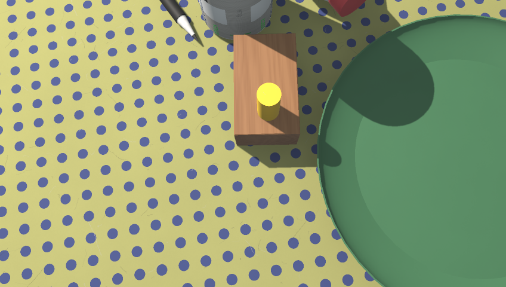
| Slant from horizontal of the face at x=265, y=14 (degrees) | 90° |
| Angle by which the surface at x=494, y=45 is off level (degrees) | 21° |
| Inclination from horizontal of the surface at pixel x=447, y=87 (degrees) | 0° |
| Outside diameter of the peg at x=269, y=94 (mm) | 14 mm |
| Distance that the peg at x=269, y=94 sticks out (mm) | 29 mm |
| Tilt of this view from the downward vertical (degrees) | 14° |
